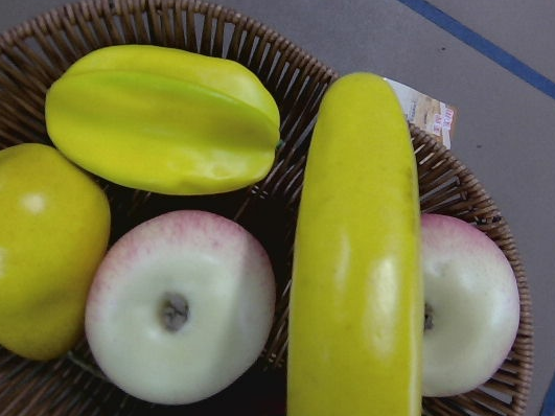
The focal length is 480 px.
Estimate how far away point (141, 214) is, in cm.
24.8
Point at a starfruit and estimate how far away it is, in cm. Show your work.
Location: (160, 120)
Endpoints: (45, 98), (278, 142)
Size in pixels = √((278 − 45)² + (142 − 98)²) = 237 px
Physical size ≈ 10.3 cm
Depth = focal length × physical size ÷ size in pixels = 480 × 10.3 ÷ 237 = 20.9 cm
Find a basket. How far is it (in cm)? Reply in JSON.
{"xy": [177, 16], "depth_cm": 23.4}
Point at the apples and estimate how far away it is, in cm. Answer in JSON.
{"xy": [181, 308], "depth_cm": 18.5}
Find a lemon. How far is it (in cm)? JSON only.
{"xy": [29, 247], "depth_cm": 18.2}
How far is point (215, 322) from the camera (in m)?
0.18
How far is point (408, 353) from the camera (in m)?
0.12
